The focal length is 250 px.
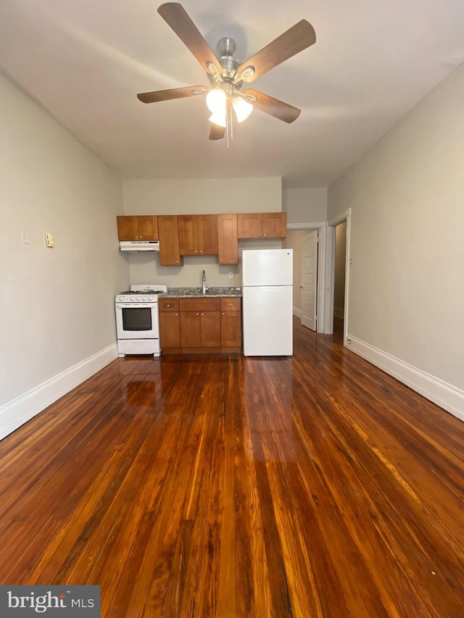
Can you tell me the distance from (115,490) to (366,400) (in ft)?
7.07

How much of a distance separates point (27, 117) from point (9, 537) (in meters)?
3.08

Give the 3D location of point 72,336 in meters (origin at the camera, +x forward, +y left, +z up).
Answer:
(2.82, 1.79, -0.31)

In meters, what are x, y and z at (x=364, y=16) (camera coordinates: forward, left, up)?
(1.58, -0.83, 1.84)

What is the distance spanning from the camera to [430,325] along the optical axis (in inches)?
93.0

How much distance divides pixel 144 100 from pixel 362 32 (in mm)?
1566

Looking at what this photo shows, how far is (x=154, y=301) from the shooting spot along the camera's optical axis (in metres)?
3.80

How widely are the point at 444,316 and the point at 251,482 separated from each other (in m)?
2.14

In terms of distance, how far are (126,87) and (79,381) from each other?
295 cm

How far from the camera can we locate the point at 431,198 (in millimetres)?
2330

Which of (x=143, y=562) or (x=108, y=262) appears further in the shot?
(x=108, y=262)

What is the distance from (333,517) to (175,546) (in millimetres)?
751

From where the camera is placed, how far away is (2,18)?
1559 mm

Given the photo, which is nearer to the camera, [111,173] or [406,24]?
[406,24]

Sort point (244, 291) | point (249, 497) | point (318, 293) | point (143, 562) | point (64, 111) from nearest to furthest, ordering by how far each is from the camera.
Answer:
point (143, 562) → point (249, 497) → point (64, 111) → point (244, 291) → point (318, 293)

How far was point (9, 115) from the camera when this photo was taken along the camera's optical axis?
2059 millimetres

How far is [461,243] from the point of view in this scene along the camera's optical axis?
205 centimetres

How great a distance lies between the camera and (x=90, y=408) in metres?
2.35

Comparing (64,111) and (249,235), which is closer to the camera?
(64,111)

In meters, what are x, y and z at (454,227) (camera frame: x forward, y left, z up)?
(2.10, -1.87, 0.69)

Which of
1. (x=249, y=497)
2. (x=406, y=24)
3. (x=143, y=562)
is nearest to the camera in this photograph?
(x=143, y=562)

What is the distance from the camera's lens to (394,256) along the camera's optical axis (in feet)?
9.37

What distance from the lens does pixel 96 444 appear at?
1.82 meters
